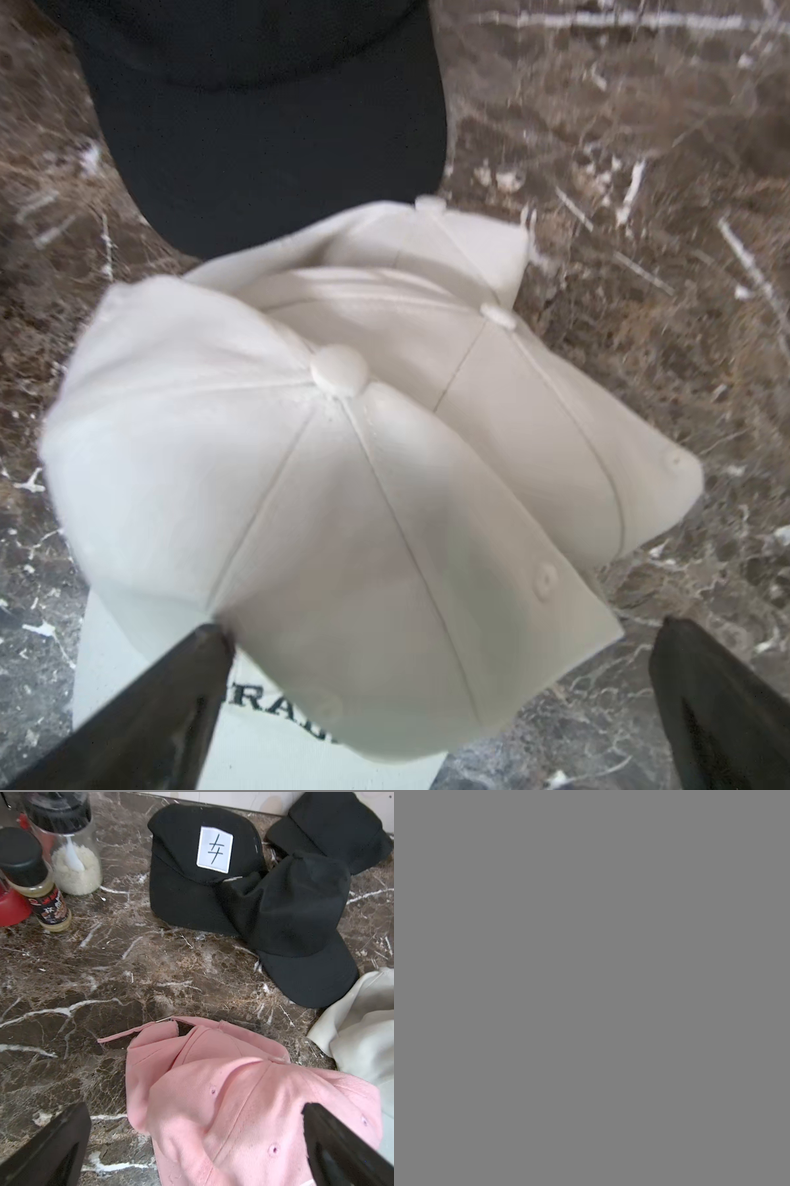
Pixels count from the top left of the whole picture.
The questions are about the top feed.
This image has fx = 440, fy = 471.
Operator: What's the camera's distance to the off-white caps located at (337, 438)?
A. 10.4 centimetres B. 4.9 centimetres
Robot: A. 10.4 centimetres
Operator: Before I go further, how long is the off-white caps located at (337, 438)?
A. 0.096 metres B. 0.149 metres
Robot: B. 0.149 metres
